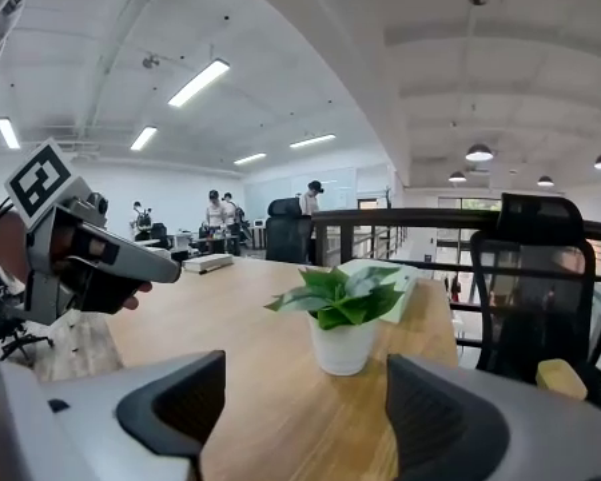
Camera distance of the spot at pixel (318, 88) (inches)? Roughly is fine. 141 in
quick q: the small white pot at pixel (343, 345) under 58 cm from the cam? Yep
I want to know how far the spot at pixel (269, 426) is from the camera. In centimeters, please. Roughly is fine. 17 cm
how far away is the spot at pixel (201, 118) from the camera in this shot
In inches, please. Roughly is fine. 168 in
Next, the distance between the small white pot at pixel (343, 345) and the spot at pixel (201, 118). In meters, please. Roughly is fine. 5.65 m
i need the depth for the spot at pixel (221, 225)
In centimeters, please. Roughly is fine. 360 cm
